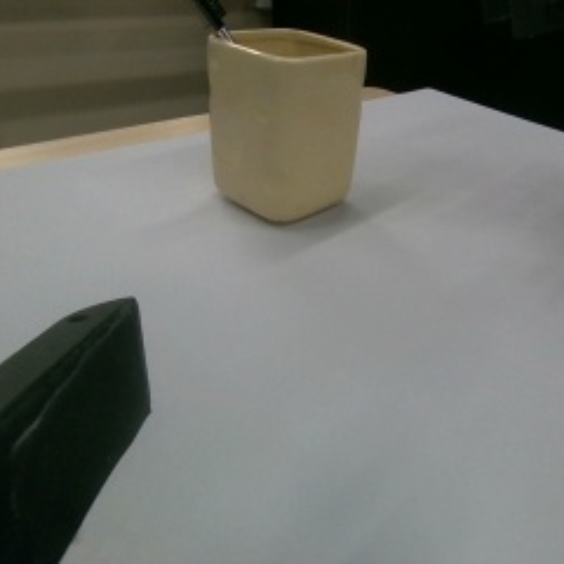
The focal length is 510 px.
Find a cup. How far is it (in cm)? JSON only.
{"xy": [287, 121], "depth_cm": 30.6}
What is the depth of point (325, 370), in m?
0.24
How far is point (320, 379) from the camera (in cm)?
23.9
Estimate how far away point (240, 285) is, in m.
0.29
